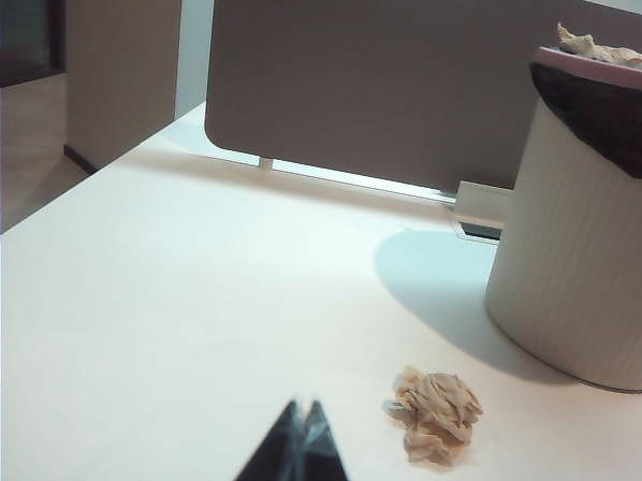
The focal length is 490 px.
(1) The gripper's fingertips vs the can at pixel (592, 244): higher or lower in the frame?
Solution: In the frame, the gripper's fingertips appear lower than the can at pixel (592, 244).
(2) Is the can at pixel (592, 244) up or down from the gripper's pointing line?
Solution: It's down in the gripper's frame.
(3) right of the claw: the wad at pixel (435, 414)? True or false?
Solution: True.
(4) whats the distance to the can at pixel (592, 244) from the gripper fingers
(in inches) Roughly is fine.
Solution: Around 14 inches, I'd say.
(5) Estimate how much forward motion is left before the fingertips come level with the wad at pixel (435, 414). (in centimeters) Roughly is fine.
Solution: 16 centimeters along the approach axis.
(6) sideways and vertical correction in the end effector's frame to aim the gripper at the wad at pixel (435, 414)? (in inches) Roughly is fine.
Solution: The gripper should go 2 inches to the right and 8 inches down.
